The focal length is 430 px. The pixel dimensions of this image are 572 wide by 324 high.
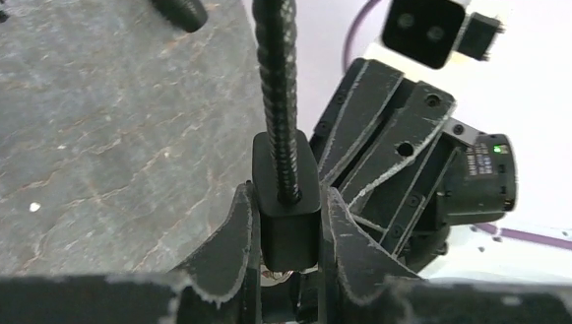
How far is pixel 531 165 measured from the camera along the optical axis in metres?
0.664

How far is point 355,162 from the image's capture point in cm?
19.3

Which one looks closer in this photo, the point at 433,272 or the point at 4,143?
the point at 4,143

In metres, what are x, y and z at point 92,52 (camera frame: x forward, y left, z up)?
(0.404, 0.183, 0.104)

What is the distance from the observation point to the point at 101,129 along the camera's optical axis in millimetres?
395

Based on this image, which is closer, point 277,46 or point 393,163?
point 277,46

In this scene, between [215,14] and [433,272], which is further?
[215,14]

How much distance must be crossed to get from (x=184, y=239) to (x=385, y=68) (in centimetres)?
31.7

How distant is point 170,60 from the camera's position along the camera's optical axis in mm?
506

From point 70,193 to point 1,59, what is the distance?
11.4 cm

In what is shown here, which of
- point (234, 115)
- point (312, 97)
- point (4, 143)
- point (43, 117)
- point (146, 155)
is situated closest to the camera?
point (4, 143)

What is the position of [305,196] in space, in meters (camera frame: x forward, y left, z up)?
(0.121, -0.006, -0.010)

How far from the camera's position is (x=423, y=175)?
0.229m

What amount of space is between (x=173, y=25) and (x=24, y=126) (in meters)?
0.250

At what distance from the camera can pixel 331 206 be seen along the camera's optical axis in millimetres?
120

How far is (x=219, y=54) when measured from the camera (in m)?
0.607

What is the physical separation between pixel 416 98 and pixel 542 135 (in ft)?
1.803

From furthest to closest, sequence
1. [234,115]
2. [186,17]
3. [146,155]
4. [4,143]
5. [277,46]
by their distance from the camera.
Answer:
[234,115] > [186,17] > [146,155] > [4,143] > [277,46]

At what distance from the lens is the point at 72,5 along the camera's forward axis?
39.4 centimetres

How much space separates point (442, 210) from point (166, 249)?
0.272 meters

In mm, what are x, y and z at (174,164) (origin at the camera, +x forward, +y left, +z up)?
(472, 121, -3)

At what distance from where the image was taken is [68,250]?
342 millimetres

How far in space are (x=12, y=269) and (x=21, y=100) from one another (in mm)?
126
